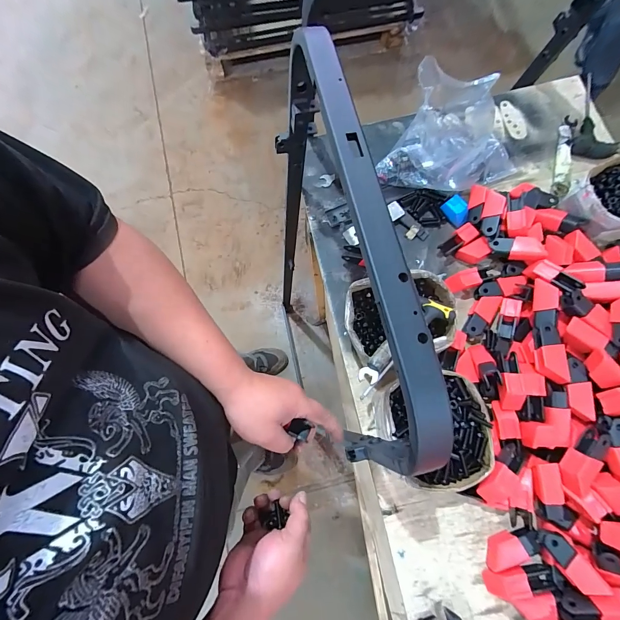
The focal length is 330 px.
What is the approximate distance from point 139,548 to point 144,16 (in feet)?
8.553

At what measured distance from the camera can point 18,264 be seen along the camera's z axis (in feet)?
0.703

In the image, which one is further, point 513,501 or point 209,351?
point 513,501

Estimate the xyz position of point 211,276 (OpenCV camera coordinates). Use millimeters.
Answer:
(-424, -147, 1420)

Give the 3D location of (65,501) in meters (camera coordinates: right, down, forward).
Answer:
(-0.146, 0.115, 0.197)

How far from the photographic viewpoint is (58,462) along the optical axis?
200mm

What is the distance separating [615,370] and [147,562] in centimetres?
59.9

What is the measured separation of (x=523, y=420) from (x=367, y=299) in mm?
300

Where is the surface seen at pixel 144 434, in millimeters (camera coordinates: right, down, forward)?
(-125, 93, 247)

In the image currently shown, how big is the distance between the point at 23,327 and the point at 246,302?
1.210 meters

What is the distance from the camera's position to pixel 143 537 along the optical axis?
0.708ft

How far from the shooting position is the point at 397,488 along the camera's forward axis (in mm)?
517

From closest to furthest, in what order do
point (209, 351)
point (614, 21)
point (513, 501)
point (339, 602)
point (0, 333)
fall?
point (0, 333), point (209, 351), point (513, 501), point (339, 602), point (614, 21)

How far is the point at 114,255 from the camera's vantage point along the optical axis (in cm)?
32.0

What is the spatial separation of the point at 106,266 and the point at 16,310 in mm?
137

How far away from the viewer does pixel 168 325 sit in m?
0.349

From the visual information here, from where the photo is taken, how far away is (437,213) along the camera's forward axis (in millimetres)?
625

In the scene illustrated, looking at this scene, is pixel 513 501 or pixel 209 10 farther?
pixel 209 10

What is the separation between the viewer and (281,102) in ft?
5.314

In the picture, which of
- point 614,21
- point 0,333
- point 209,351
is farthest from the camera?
point 614,21

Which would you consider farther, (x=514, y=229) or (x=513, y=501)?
(x=514, y=229)

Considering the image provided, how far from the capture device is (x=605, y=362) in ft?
1.523

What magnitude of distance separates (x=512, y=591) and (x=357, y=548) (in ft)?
2.732
